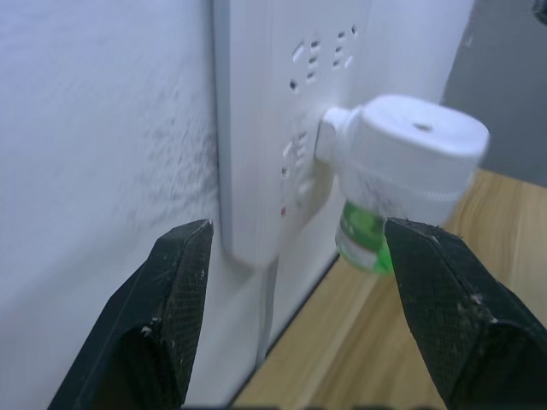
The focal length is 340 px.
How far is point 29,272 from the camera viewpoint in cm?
9.2

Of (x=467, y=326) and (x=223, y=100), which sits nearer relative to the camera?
(x=467, y=326)

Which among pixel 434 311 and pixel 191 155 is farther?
pixel 191 155

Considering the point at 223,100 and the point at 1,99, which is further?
the point at 223,100

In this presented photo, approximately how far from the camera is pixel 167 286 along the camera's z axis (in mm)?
65

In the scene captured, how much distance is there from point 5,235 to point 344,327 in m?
0.313

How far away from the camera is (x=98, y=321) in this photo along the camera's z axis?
6.1 cm

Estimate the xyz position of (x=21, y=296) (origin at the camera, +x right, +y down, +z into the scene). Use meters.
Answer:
(-0.071, 0.026, 0.093)

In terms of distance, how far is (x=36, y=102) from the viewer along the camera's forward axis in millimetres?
78

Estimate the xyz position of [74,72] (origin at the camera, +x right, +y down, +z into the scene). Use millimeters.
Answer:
(-50, -33, 82)

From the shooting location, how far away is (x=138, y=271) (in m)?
0.071

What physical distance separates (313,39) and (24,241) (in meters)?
0.118

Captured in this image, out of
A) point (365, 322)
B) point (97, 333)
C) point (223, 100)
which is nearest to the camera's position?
point (97, 333)

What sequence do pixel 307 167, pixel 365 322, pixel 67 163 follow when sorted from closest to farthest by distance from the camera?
pixel 67 163
pixel 307 167
pixel 365 322

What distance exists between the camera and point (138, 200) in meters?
0.115

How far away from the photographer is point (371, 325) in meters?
0.341

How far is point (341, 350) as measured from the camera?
12.62 inches

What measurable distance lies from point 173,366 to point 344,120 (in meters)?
0.123

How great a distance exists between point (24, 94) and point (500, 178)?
62.4 cm

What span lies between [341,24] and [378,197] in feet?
0.252

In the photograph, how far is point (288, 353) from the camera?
317 mm

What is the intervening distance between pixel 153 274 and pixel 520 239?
1.664 feet

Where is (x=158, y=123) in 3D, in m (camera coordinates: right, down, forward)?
(-0.038, -0.026, 0.110)
